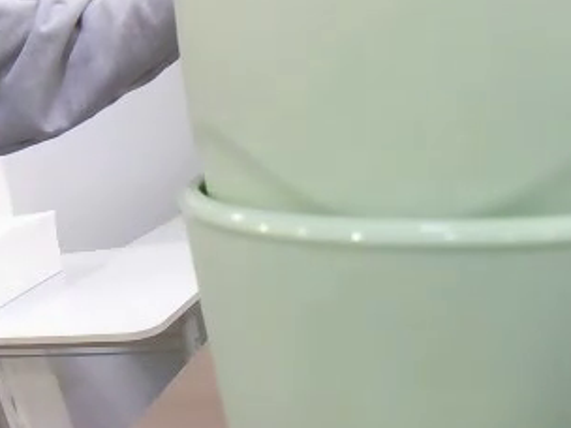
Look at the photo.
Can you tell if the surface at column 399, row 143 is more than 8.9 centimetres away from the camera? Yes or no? no
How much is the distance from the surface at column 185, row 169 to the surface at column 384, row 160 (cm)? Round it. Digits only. 315
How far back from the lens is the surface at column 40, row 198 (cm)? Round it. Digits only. 208
